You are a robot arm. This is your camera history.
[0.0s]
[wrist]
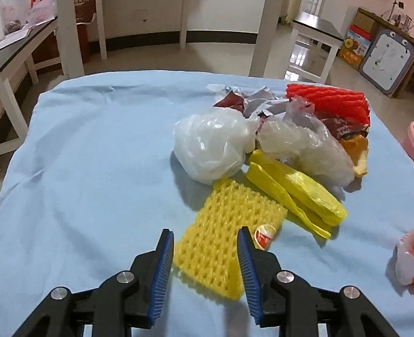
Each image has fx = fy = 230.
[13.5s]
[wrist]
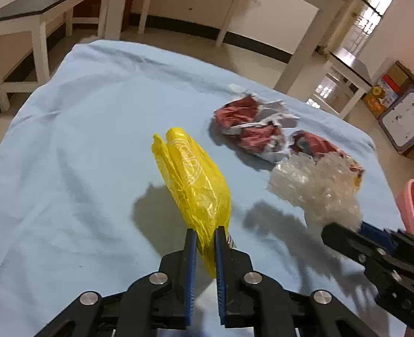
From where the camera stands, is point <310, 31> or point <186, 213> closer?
It's point <186, 213>.
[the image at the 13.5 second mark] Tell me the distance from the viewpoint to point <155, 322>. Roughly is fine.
I'd say 6 centimetres.
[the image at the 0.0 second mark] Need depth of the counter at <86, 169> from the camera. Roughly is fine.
Estimated at 19 centimetres.
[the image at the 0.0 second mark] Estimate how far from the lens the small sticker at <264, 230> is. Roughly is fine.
15 centimetres, roughly.
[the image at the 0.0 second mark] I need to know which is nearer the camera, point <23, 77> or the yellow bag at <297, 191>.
The yellow bag at <297, 191> is the nearer one.
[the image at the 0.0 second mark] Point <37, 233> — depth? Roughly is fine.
It's about 14 centimetres away.
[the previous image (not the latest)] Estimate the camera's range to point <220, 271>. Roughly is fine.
Estimated at 13 centimetres.
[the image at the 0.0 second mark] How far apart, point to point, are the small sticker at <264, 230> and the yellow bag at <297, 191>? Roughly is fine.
Around 5 centimetres.
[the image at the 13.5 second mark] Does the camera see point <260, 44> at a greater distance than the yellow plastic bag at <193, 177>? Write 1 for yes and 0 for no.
1
